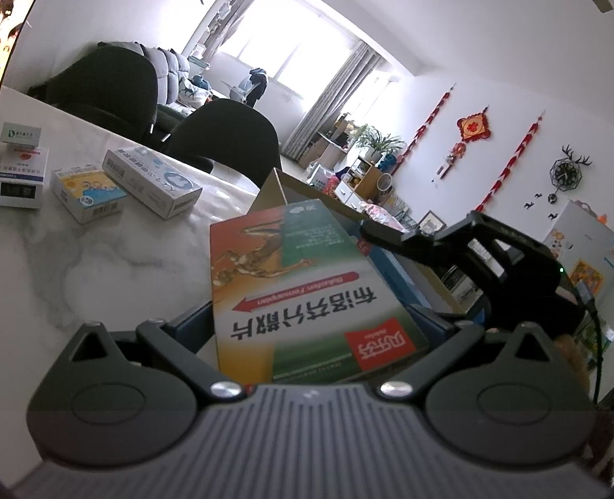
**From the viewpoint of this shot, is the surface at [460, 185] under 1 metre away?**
No.

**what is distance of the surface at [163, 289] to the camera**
~0.23 metres.

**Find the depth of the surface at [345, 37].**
~3.85 metres.

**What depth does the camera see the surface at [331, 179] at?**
~3.65 metres.

